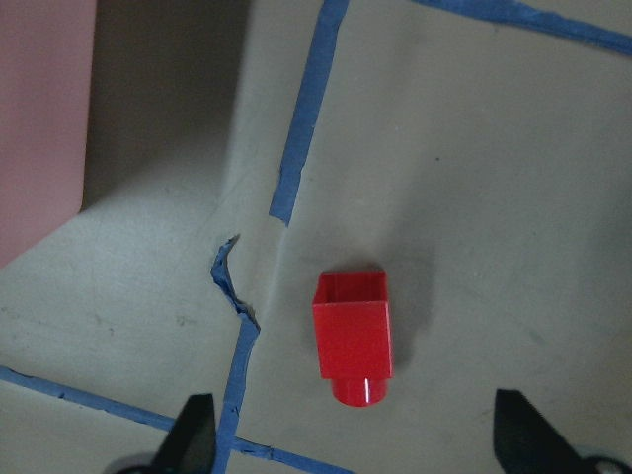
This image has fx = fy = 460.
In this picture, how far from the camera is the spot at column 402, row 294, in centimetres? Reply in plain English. About 21.9cm from the camera.
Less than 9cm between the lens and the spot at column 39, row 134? no
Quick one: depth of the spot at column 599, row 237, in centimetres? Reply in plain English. It's 20.1cm away.
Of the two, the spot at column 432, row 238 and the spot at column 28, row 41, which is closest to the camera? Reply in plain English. The nearer one is the spot at column 28, row 41.
